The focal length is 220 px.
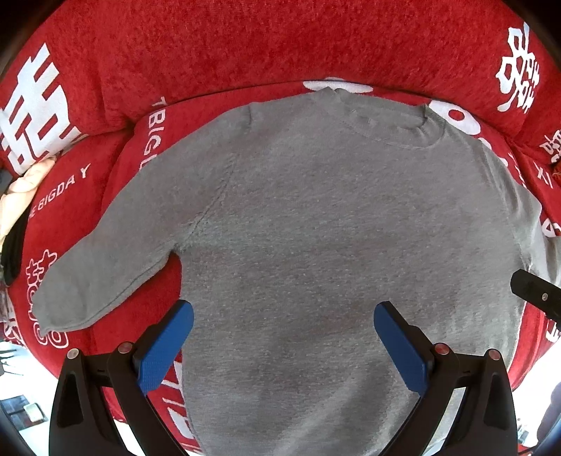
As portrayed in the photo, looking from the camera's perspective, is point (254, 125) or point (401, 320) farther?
point (254, 125)

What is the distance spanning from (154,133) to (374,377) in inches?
14.81

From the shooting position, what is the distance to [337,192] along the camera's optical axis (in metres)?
0.18

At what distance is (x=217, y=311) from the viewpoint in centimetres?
16.2

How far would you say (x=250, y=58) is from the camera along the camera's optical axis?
0.18 meters

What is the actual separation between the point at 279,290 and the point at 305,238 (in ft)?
0.15

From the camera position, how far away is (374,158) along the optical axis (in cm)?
19.1

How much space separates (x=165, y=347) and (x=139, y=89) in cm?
30.5

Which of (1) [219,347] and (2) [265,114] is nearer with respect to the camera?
(1) [219,347]

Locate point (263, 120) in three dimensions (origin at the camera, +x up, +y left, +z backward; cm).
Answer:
(12.6, 2.0, -20.6)

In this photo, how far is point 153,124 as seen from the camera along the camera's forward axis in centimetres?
24.0

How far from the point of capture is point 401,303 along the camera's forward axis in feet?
0.51

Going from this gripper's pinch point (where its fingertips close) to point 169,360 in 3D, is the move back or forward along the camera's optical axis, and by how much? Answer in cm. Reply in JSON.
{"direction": "back", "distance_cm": 5.2}

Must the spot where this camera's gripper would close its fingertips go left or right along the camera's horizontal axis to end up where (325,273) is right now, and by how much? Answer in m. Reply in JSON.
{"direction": "right", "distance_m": 0.034}

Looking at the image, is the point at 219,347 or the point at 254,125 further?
the point at 254,125

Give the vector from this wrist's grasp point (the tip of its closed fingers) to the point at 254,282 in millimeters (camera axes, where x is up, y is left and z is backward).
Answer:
(1, 21, -37)

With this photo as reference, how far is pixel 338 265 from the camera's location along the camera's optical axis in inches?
6.56

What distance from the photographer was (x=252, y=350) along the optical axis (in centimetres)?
15.4

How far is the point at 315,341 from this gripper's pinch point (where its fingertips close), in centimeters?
5.5

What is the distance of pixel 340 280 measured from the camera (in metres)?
0.16

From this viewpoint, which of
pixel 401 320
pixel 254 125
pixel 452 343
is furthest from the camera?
pixel 254 125

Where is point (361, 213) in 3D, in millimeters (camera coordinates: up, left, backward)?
(22, -68, -176)

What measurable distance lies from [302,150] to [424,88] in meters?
0.22

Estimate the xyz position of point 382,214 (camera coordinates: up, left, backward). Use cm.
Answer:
(2.2, -8.8, -17.5)

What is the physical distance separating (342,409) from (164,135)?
359 millimetres

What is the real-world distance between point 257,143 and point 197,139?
7.2cm

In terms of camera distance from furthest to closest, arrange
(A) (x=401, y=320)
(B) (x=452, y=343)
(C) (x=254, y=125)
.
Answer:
1. (C) (x=254, y=125)
2. (B) (x=452, y=343)
3. (A) (x=401, y=320)
